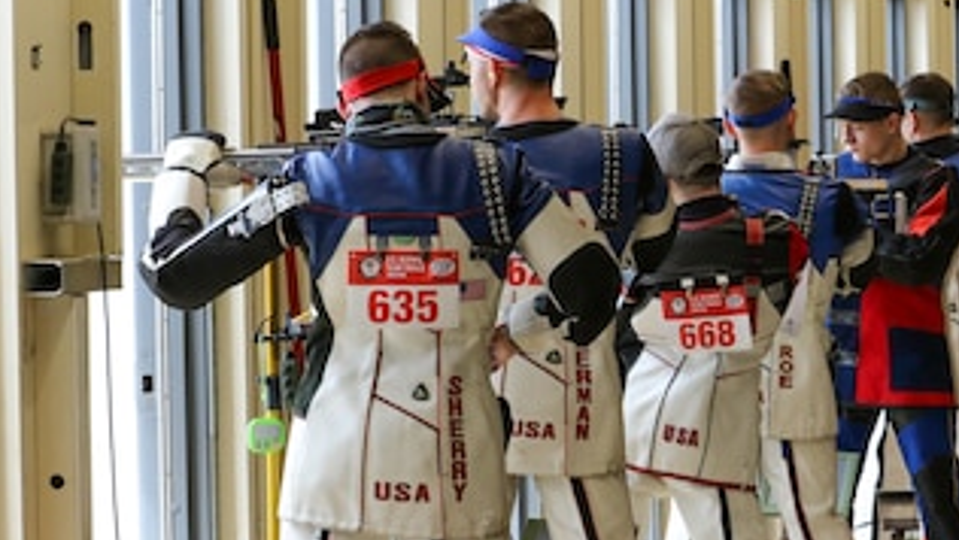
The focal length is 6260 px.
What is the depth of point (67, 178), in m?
12.372
